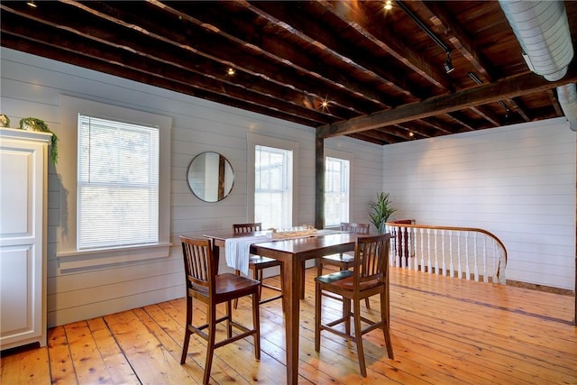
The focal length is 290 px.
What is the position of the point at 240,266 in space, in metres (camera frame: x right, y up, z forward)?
(-0.40, -0.61, 2.39)

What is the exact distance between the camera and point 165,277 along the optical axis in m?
3.58

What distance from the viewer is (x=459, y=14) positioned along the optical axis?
7.63ft

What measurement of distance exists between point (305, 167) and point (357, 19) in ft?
10.4

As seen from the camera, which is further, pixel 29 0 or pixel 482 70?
pixel 482 70

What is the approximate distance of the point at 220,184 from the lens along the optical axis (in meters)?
4.06

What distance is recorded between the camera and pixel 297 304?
199 cm

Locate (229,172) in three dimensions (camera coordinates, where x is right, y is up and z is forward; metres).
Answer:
(-0.85, 0.28, 4.15)

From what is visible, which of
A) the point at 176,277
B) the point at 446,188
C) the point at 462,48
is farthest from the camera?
the point at 446,188

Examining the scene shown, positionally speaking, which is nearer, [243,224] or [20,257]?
[20,257]

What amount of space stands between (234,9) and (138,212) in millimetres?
2388

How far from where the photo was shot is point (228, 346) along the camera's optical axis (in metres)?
2.51

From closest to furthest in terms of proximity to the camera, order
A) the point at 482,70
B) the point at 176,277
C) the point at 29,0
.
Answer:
the point at 29,0 < the point at 482,70 < the point at 176,277

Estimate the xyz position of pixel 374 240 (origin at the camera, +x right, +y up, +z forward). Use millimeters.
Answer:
(657, -365, 2209)

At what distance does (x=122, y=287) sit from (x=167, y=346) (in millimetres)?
1141

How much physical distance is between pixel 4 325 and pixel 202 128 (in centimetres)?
273

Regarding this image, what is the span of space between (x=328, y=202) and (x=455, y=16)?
397 centimetres

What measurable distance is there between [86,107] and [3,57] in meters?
0.70

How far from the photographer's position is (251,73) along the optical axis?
310 centimetres

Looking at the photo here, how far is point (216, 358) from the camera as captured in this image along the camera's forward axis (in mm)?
2328

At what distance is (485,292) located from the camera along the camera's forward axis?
397cm

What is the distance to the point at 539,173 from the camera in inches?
193

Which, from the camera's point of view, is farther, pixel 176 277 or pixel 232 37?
pixel 176 277
